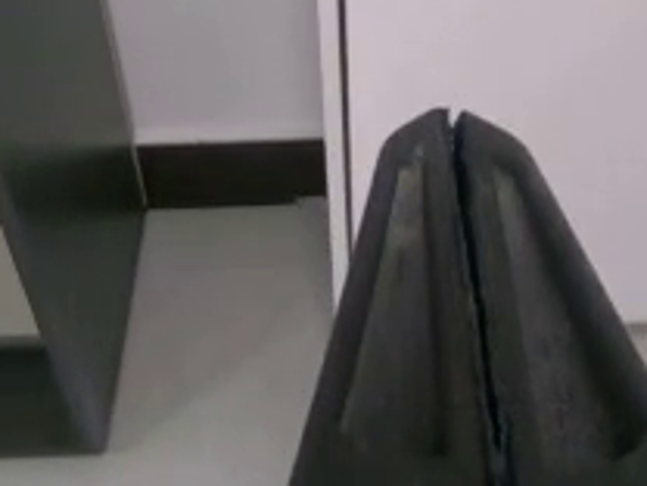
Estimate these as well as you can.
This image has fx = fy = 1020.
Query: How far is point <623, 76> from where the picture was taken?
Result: 50.0cm.
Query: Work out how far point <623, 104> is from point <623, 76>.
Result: 1.8cm.
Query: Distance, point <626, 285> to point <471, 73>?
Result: 18.7cm.
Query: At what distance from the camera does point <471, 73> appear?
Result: 49.8cm.
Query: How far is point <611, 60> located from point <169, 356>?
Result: 42.8cm.
